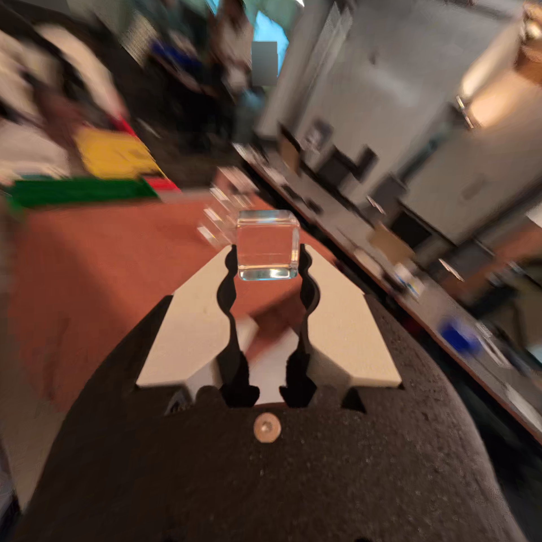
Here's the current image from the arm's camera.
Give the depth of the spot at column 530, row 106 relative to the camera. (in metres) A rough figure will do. 4.6 m
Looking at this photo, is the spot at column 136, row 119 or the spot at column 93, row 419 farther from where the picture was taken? the spot at column 136, row 119
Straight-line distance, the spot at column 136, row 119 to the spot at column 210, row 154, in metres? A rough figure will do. 1.1 m
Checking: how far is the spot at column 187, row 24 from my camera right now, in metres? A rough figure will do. 4.0 m
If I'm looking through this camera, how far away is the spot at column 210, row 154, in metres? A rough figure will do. 3.6 m
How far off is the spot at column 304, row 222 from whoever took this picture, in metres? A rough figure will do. 2.5 m
